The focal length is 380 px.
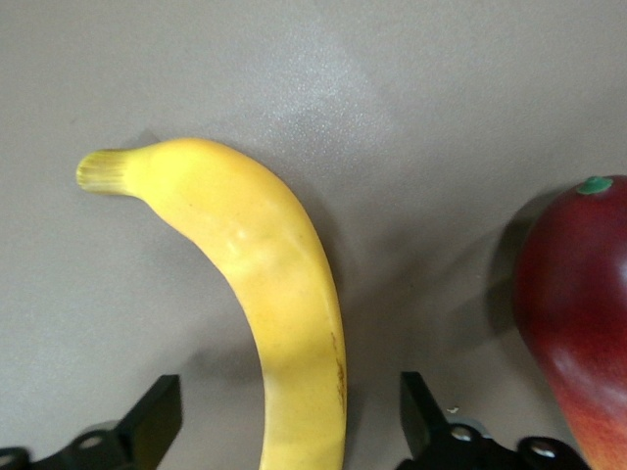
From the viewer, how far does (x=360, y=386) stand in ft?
0.567

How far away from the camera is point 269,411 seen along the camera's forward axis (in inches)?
5.61

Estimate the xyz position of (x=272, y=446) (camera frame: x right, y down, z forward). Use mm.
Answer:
(-17, 78, 143)

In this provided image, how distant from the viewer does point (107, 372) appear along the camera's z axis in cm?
17.5

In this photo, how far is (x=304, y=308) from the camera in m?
0.131

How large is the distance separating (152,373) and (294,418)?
0.077 meters

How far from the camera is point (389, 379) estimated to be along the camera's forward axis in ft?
0.563

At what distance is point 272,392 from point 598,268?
114mm

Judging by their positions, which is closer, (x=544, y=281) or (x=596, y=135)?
(x=544, y=281)

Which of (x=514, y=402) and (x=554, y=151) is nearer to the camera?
(x=554, y=151)

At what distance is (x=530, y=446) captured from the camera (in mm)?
97

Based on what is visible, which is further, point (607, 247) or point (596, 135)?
point (596, 135)

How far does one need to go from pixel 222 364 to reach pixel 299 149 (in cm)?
10.2

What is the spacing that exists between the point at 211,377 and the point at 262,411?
0.094ft

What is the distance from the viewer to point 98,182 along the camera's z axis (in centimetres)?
14.0

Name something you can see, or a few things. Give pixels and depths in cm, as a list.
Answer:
- banana (283, 323): 13.1 cm

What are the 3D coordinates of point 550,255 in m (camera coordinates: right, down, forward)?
(0.077, 0.005, 0.124)

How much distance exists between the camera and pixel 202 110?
6.02 inches
